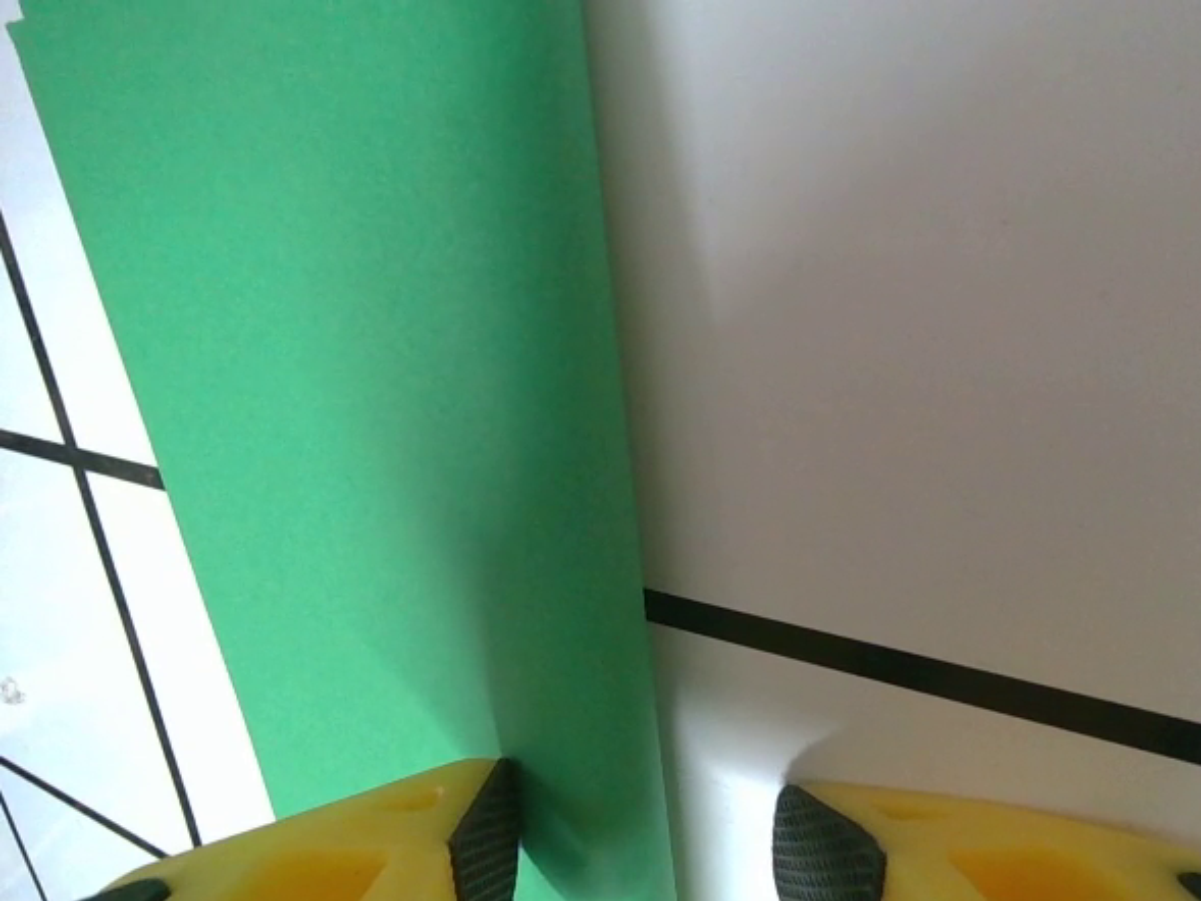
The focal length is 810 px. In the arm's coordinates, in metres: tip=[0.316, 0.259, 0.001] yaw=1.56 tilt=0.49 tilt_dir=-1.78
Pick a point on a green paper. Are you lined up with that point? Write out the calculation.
Green paper: at (337, 208)
Spot straight below the gripper: (669, 795)
Gap right in the image ≈ -0.027 m
Gap up in the image ≈ 0.065 m
Image right, in the arm's axes = (cos(yaw), sin(yaw)) = (cos(1.56), sin(1.56)) = (0.011, 1.000)
Image up, in the arm's axes = (-sin(yaw), cos(yaw)) = (-1.000, 0.011)
Move = gap right × image right + gap up × image up = -0.027 × (0.011, 1.000) + 0.065 × (-1.000, 0.011) = (-0.065, -0.026) m
Target = tip + move = (0.316, 0.259) + (-0.065, -0.026) = (0.251, 0.233) m
Length of the move = √((-0.065)² + (-0.026)²) = 0.070 m
Lined up (within 0.02 m)? 0.070 ≥ 0.02, so no
